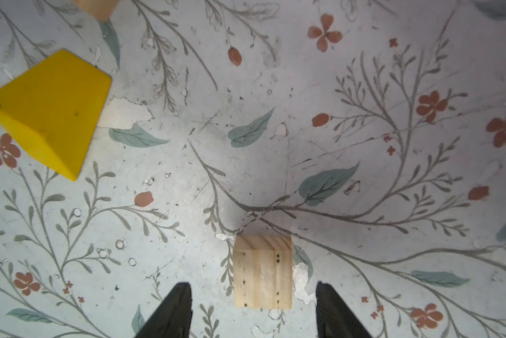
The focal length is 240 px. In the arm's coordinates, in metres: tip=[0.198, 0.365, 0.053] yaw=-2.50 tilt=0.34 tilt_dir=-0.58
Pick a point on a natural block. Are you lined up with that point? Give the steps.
Natural block: at (261, 253)
Where the gripper would land: (256, 268)
Error right in the image ≈ 0.003 m
Error up in the image ≈ 0.007 m
Image right, in the arm's axes = (cos(yaw), sin(yaw)) = (cos(-2.50), sin(-2.50)) = (-0.801, -0.598)
Image up, in the arm's axes = (-sin(yaw), cos(yaw)) = (0.598, -0.801)
Move = error right · image right + error up · image up = 0.003 · (-0.801, -0.598) + 0.007 · (0.598, -0.801) = (0.002, -0.007) m
Goal = tip + move = (0.198, 0.365) + (0.002, -0.007) = (0.200, 0.358) m
Distance to move = √(0.002² + (-0.007)²) = 0.007 m
Lined up (within 0.02 m)? 0.007 < 0.02, so yes
